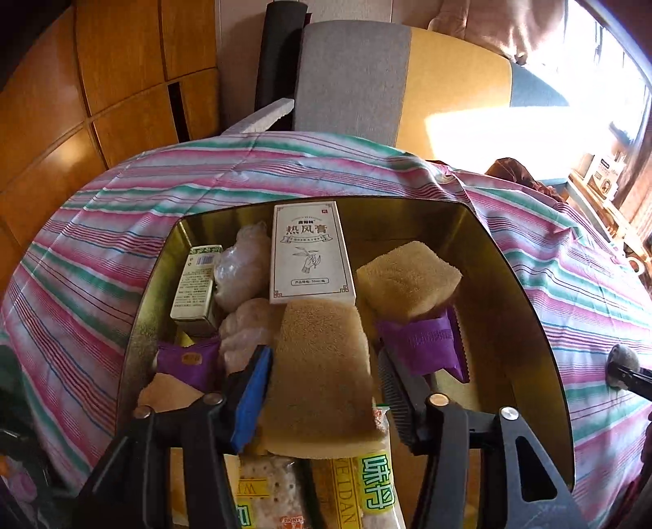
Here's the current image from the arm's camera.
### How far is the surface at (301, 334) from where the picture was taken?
0.119 metres.

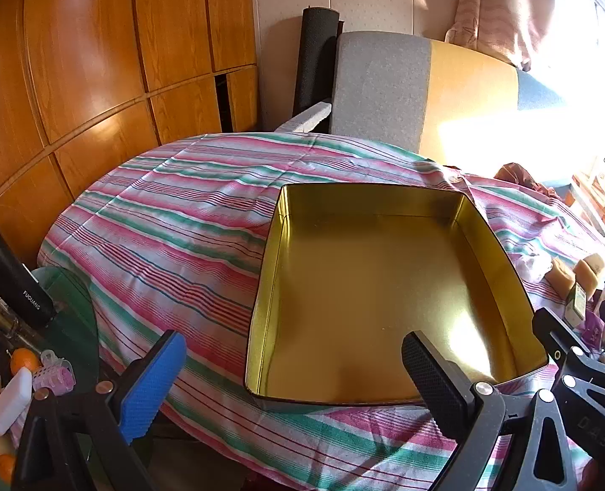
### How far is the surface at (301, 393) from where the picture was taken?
0.198 metres.

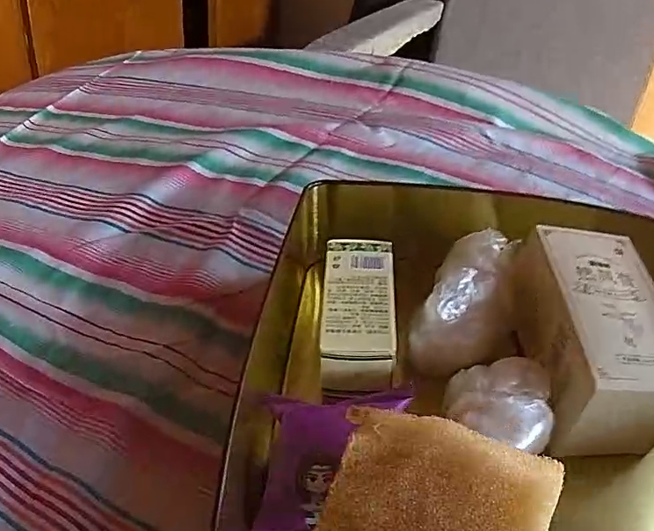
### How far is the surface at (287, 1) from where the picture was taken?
1.301 metres.

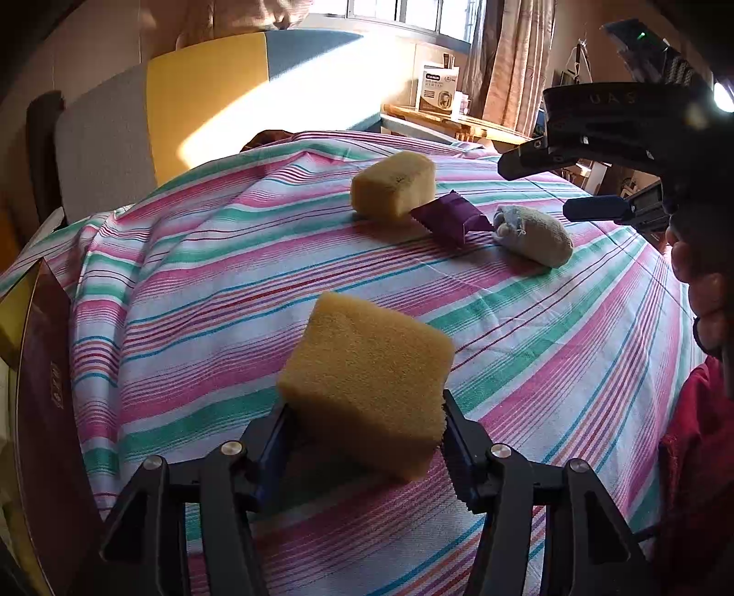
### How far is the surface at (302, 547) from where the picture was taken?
0.077 metres.

